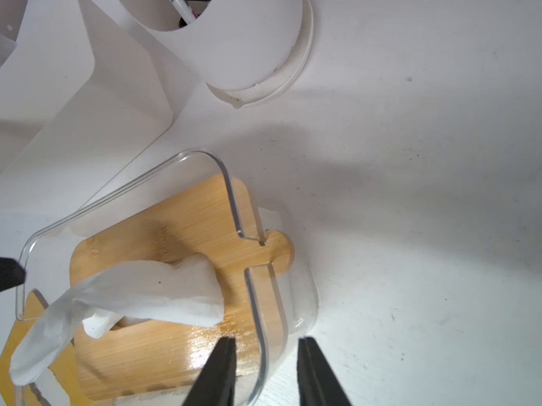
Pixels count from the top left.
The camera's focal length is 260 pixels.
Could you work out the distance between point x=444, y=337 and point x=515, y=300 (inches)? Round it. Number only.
2

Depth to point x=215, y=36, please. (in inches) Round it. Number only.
7

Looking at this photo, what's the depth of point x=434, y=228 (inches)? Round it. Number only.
7

